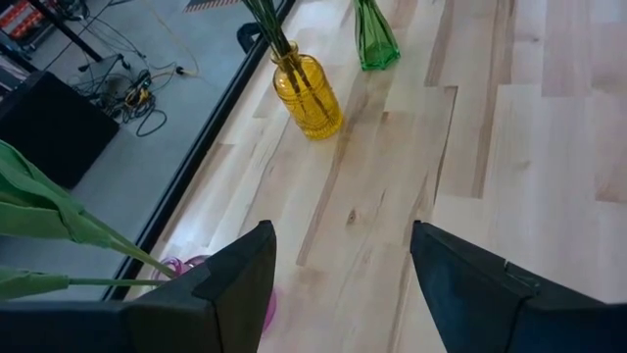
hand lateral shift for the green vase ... right by 75 mm
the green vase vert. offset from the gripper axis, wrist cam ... up by 78 mm
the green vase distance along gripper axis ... 385 mm
